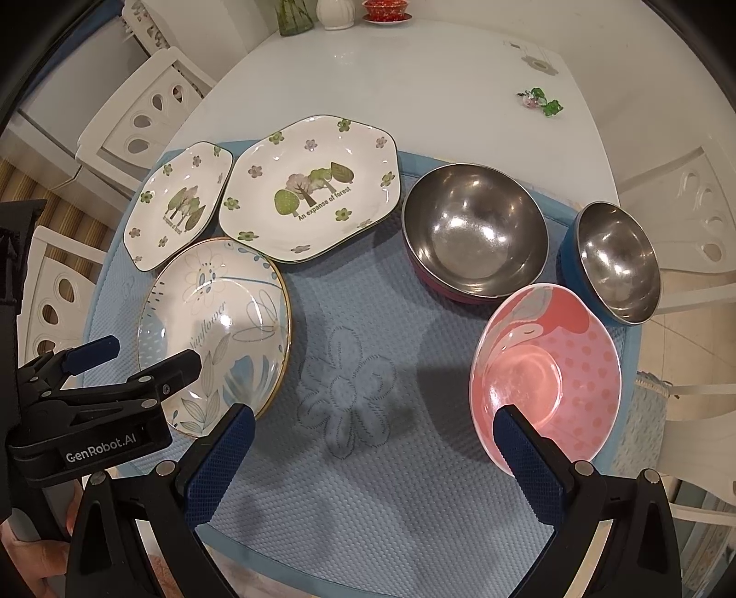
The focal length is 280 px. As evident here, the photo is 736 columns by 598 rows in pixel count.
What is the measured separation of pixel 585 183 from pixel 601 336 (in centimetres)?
24.0

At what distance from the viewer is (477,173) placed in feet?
0.645

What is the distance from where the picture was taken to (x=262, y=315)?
25.0 centimetres

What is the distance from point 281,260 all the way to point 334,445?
0.163 m

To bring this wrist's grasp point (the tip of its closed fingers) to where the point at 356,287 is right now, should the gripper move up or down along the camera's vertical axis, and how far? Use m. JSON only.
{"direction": "up", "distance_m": 0.071}

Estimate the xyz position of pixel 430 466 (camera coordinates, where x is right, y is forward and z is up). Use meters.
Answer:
(0.051, 0.219, -0.119)

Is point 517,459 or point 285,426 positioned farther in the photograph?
point 285,426

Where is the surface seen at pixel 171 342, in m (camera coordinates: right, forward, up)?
(-0.219, 0.257, -0.017)

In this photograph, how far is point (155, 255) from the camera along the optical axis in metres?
0.272

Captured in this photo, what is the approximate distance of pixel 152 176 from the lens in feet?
0.910

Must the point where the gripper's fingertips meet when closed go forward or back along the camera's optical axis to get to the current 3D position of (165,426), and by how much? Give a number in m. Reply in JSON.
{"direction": "back", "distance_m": 0.049}

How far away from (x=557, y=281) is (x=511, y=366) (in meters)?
0.102

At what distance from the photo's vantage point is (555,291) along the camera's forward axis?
166mm

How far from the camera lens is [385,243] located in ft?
0.837

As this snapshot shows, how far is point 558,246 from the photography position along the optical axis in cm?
24.0

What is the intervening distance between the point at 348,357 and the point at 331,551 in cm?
19.5

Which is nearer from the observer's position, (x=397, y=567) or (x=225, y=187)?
(x=397, y=567)

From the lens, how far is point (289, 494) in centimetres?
22.5

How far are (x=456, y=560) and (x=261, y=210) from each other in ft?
1.342

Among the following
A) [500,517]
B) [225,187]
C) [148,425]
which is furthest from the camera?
[225,187]

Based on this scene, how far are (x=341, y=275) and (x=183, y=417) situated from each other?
8.32 inches

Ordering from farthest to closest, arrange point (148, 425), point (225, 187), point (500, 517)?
1. point (225, 187)
2. point (500, 517)
3. point (148, 425)

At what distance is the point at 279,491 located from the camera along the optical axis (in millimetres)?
226

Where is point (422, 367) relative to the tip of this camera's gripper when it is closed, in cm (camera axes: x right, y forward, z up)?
(4.2, 10.5, 0.2)

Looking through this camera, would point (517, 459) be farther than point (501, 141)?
No

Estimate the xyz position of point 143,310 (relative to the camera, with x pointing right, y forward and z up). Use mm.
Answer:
(-252, 241, 17)

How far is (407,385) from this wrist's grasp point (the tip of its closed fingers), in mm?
109
